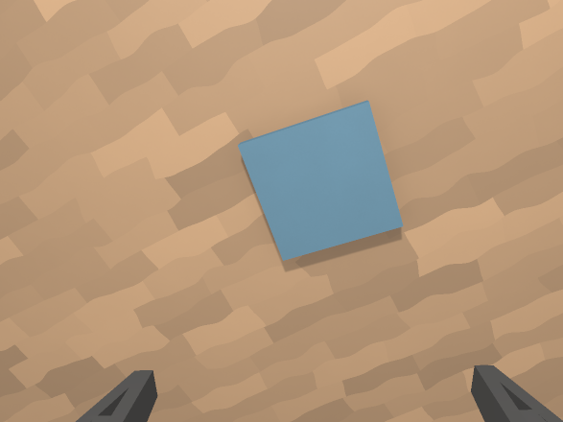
**Question:** How far past the fingertips, in the pointing direction, is the tile (cm)?
**Answer:** approximately 11.5 centimetres

**Question:** Which way, and how far, should the hand shift sideways to be centered on the tile (cm)?
**Answer:** right by 0.6 centimetres

**Question:** Pixel <165, 132> sits on which side of the fingers, left or right?
**Answer:** left

**Question:** Compute the distance along the gripper's forward axis from the finger tips to pixel <267, 287>. Give it in cm.
**Answer:** approximately 12.4 centimetres

**Question:** How far does pixel <267, 287> sit to either side of the jaws (cm)?
**Answer:** left by 2.6 centimetres

**Question:** How far does the TCP still need to travel forward to reach the level of pixel <165, 132> (cm)?
**Answer:** approximately 12.5 centimetres

